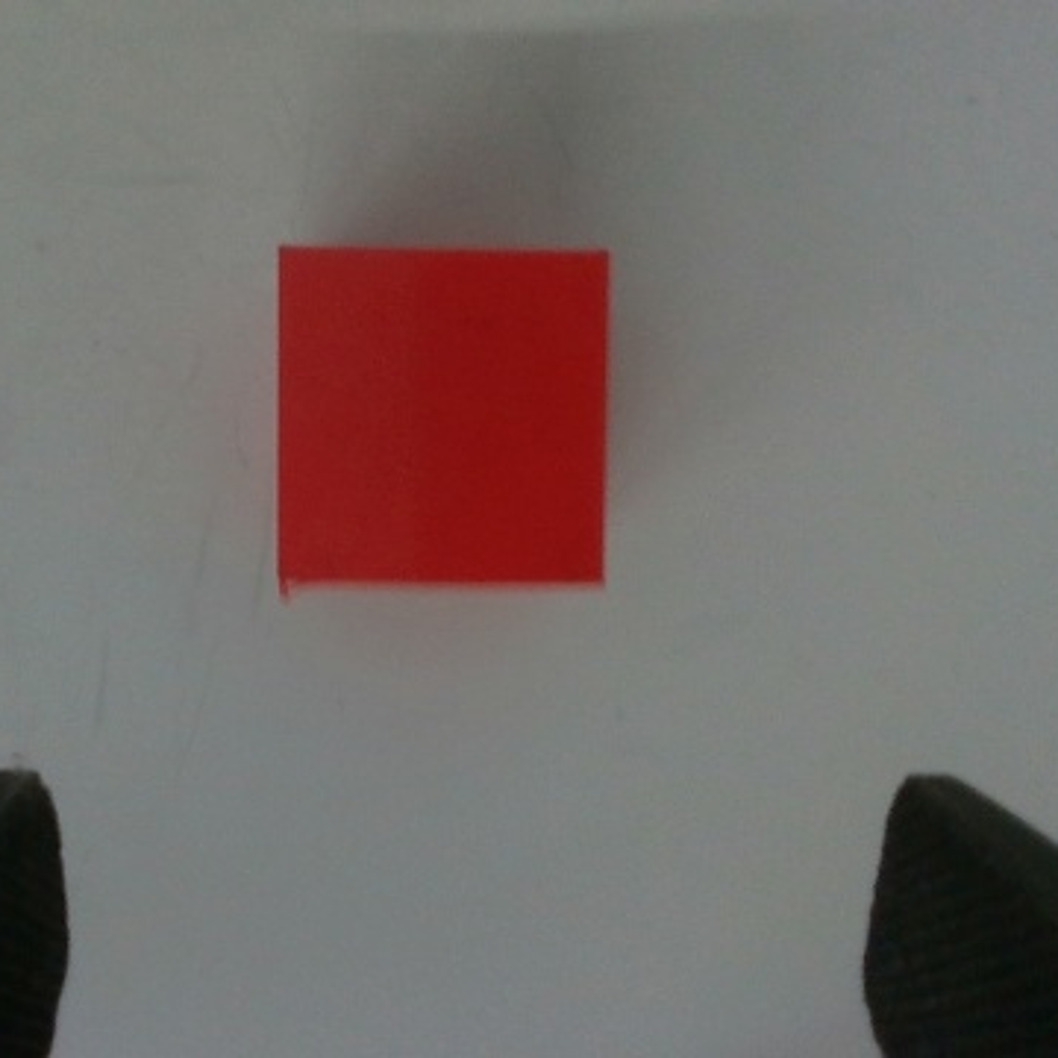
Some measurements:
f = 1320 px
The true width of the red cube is 47 millimeters.
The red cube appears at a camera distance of 192 millimeters.
